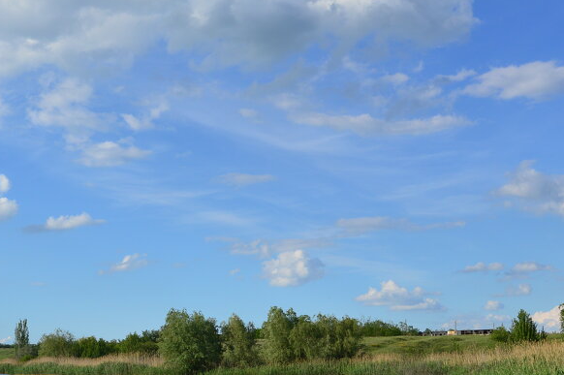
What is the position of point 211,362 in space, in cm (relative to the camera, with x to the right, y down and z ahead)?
(-565, 1417, 5523)

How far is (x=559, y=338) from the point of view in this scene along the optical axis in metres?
46.9

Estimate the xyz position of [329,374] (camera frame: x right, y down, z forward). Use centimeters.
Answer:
(305, 1244, 4631)

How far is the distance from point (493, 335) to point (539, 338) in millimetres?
12251

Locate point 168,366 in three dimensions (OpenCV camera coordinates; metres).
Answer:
(-8.87, 14.05, 53.15)

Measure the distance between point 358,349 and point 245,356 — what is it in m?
9.28

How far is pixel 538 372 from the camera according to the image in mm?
17243

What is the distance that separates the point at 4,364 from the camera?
237 feet

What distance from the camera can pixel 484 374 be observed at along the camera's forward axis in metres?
26.4

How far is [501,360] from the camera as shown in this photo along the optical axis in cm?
3251

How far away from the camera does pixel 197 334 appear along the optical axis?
54.6 meters

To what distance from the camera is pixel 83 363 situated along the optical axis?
5830cm

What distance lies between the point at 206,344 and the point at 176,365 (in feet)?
10.7

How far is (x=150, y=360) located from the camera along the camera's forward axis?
55.6m

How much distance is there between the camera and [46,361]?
64503mm

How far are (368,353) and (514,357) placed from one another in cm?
3301

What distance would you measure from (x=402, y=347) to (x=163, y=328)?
2964cm

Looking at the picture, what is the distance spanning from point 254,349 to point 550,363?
1602 inches
